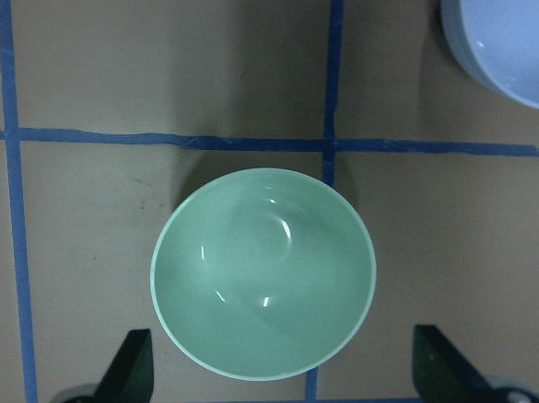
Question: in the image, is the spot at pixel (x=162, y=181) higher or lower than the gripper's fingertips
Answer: higher

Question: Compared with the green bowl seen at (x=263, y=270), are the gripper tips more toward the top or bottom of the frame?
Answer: bottom

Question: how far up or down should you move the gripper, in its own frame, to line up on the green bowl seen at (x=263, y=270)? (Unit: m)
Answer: 0.034 down

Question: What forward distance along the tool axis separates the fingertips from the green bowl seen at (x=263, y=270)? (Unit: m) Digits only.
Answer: 0.187

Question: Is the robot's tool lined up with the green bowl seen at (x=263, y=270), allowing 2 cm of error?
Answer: nope

